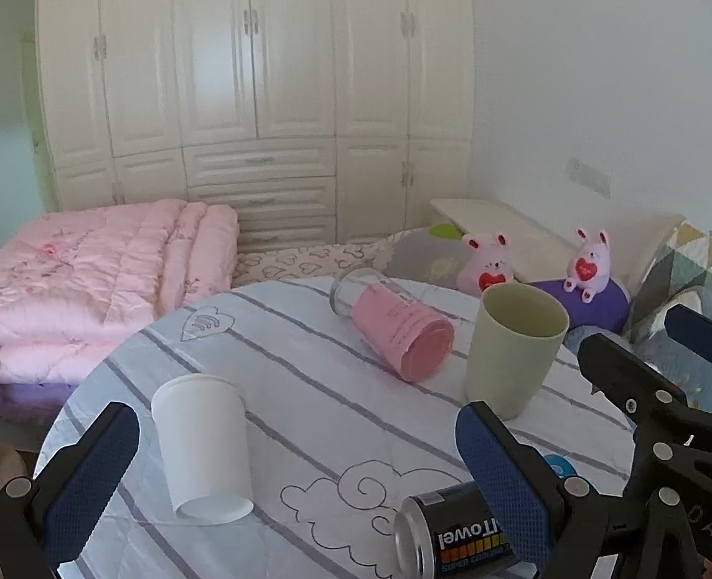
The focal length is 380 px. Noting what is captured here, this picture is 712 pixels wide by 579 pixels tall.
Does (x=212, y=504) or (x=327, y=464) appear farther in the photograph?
(x=327, y=464)

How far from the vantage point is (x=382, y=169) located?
2.013m

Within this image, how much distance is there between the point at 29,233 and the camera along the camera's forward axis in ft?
3.613

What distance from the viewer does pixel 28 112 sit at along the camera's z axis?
6.392 feet

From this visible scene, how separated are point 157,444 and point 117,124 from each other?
6.436ft

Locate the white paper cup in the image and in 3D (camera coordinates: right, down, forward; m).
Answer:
[204,455], at (-0.091, 0.104, 0.209)

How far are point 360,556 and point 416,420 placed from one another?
0.133 metres

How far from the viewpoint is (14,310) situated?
25.32 inches

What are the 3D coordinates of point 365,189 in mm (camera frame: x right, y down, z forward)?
(61, -542, 2045)

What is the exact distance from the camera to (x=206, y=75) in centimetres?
159.1

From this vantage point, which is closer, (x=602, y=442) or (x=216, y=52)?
(x=602, y=442)

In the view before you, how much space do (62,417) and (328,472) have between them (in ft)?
0.832

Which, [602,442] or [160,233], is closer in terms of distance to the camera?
[602,442]

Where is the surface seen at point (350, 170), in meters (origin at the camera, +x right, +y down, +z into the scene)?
(-0.020, -0.633, 1.979)

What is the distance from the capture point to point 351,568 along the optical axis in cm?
19.4

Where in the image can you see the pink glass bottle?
(394, 327)

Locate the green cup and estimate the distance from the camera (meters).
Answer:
(512, 349), 0.268 meters

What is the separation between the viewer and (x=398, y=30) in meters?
1.661

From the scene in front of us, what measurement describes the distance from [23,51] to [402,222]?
10.451 feet

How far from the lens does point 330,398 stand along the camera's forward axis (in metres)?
0.333
